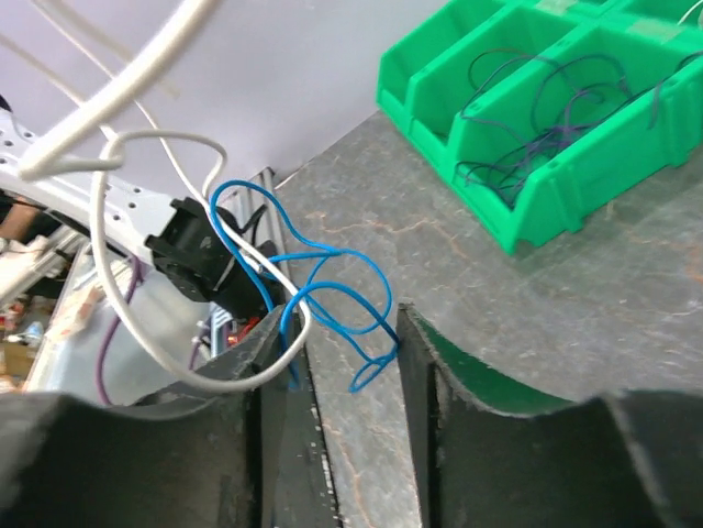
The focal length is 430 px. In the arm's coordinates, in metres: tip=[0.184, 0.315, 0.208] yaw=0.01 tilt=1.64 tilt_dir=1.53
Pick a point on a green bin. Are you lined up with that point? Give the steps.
Green bin: pixel (516, 209)
Where the gripper would land if lowered vertically: (507, 477)
Gap right in the image ≈ 0.069 m
Gap up in the image ≈ 0.158 m
Image right, in the arm's axes = (cos(yaw), sin(yaw)) = (cos(0.01), sin(0.01)) = (1.000, 0.010)
Image up, in the arm's axes = (-sin(yaw), cos(yaw)) = (-0.010, 1.000)
Move = gap right × image right + gap up × image up = 0.069 × (1.000, 0.010) + 0.158 × (-0.010, 1.000) = (0.067, 0.159) m
New position = tip + move = (0.184, 0.315) + (0.067, 0.159) = (0.251, 0.474) m
Distance to move = √(0.067² + 0.159²) = 0.173 m
Lined up (within 0.02 m)? 0.173 ≥ 0.02, so no
